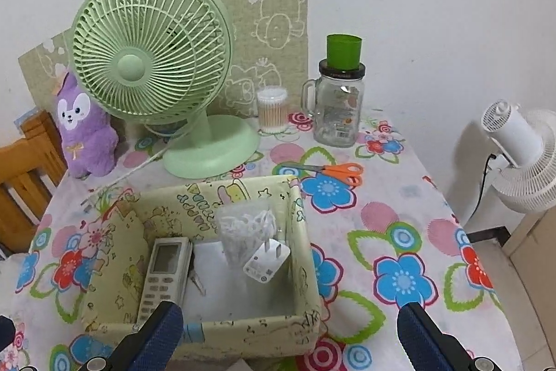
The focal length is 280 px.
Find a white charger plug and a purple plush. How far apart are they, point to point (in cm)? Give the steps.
White charger plug: pixel (266, 264), depth ≈ 25.7 cm
Purple plush: pixel (85, 124), depth ≈ 38.4 cm
Difference across the image ≈ 40.7 cm
Depth difference = 38.4 − 25.7 = 12.7 cm
Straight-line distance = √(difference across the image² + depth difference²) = √(40.7² + 12.7²) = 42.6 cm
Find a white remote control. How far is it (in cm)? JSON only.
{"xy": [165, 275], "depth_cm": 28.5}
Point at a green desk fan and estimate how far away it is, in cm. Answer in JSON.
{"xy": [151, 50], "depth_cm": 22.8}
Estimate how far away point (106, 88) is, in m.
0.264
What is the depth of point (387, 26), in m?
0.428
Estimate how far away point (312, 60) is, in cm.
47.8
